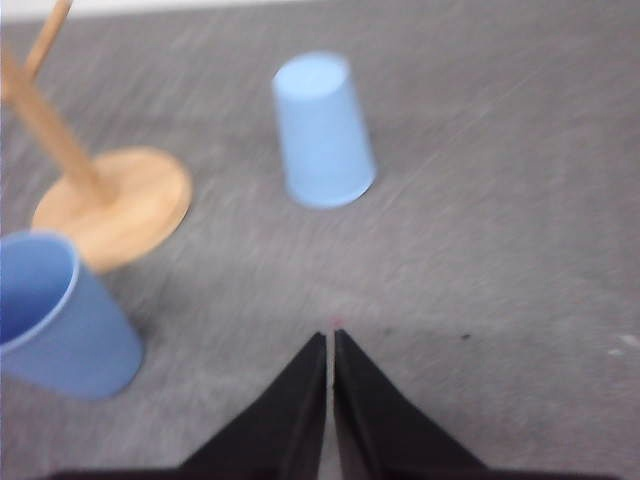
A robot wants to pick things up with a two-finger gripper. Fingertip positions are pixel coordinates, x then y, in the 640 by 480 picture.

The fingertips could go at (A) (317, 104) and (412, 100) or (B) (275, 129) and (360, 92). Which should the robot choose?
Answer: B

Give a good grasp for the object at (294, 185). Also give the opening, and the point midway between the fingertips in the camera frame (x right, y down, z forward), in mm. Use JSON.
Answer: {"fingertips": [[265, 124], [370, 103]], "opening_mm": 85, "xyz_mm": [-9, -99, 358]}

